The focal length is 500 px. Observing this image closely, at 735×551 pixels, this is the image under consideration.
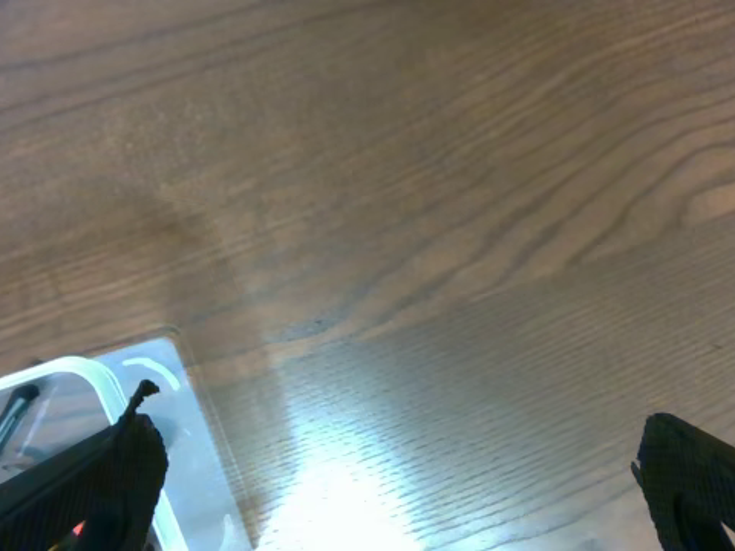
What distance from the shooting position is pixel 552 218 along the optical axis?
1.013 feet

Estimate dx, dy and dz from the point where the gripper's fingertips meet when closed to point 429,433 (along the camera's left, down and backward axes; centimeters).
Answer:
(-3.6, 7.0, -23.0)

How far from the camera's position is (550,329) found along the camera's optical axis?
0.315 meters

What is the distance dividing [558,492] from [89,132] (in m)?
0.383

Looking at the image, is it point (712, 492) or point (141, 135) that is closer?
point (712, 492)

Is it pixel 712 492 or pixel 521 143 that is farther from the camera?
pixel 521 143

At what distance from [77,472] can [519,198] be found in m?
0.283

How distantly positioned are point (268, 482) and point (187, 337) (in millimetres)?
110

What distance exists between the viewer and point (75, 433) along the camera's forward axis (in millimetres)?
337

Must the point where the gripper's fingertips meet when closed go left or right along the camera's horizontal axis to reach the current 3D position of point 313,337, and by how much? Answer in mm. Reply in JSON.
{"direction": "left", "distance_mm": 40}

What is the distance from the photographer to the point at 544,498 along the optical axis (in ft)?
1.066

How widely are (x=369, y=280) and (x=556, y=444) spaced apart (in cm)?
16.4

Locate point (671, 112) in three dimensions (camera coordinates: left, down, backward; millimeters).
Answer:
(-192, -103, -300)

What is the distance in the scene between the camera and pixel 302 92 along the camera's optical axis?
31.1cm

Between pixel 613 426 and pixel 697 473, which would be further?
pixel 613 426

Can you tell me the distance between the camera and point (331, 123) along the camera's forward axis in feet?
1.024

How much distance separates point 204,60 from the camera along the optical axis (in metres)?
0.313

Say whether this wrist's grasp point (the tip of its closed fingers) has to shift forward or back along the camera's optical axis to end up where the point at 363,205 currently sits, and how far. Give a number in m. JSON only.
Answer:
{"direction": "forward", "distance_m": 0.220}

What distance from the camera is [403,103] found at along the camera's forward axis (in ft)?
1.012

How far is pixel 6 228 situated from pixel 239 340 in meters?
0.164

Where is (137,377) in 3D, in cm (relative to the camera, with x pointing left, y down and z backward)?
(15.0, 6.6, -33.2)

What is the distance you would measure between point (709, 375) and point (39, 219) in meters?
0.446

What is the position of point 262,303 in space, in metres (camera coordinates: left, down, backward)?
(0.067, 0.018, -0.324)

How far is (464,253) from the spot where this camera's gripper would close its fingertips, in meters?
0.232

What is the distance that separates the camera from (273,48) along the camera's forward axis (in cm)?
31.0
